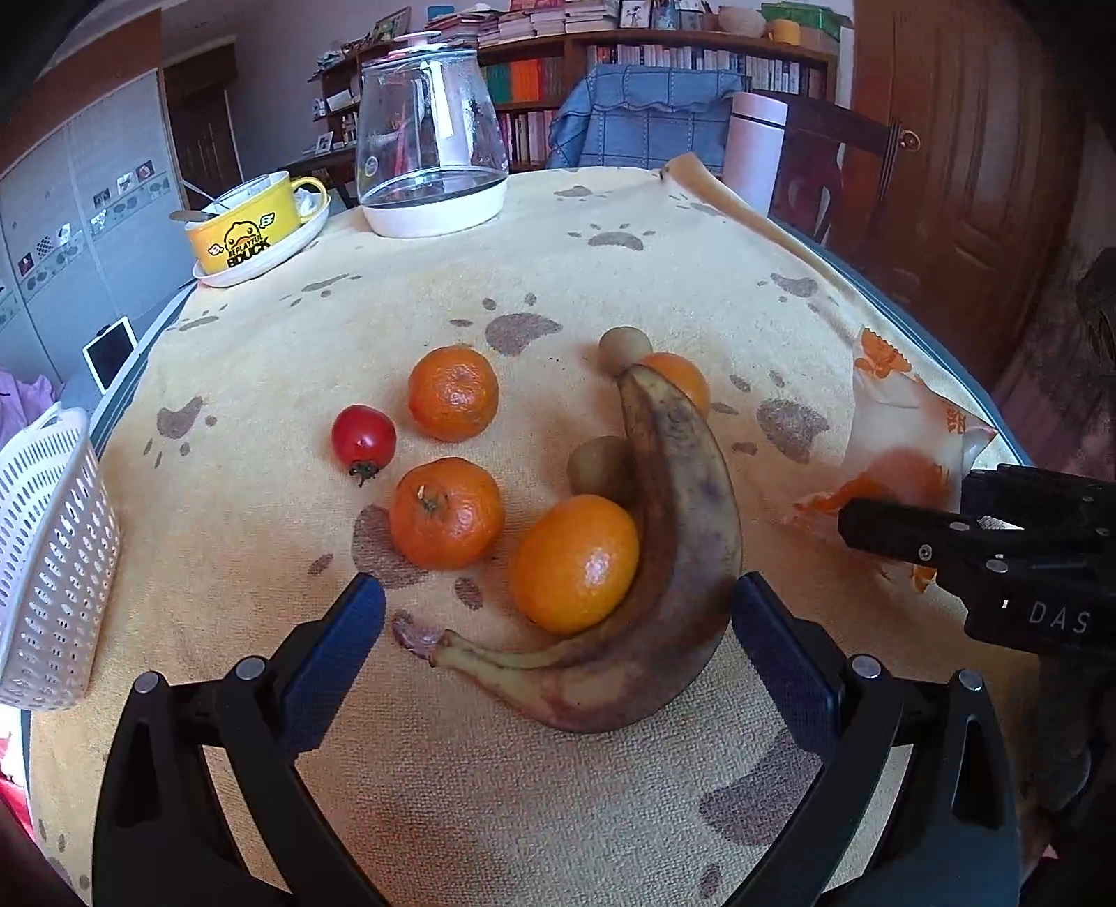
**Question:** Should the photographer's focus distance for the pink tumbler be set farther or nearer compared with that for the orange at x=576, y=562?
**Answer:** farther

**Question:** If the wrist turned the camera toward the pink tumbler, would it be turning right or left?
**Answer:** right

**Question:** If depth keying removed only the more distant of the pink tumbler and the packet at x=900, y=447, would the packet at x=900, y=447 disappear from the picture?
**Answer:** no

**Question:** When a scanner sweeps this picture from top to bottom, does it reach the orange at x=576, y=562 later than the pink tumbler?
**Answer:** yes

